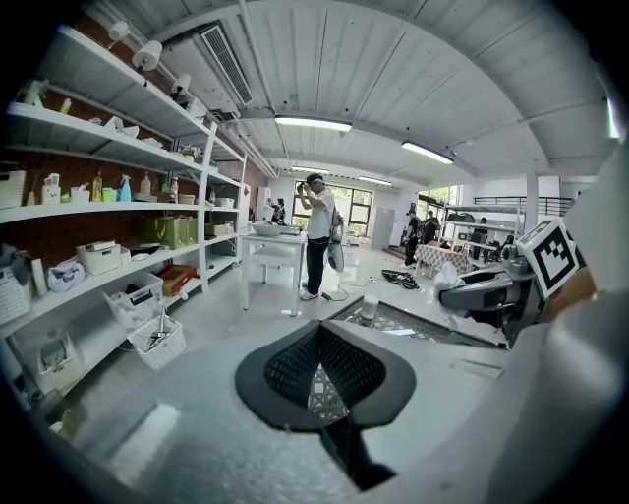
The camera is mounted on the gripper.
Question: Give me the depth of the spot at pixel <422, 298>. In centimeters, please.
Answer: The spot at pixel <422, 298> sits about 200.7cm away.

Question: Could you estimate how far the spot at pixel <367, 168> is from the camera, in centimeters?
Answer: Estimated at 403.6cm.

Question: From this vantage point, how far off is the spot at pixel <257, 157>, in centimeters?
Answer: Roughly 351.5cm from the viewpoint.

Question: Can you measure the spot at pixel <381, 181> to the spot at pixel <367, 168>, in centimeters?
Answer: I'd say 70.9cm.

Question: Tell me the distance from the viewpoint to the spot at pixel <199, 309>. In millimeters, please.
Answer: 1227mm.

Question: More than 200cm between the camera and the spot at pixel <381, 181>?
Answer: yep

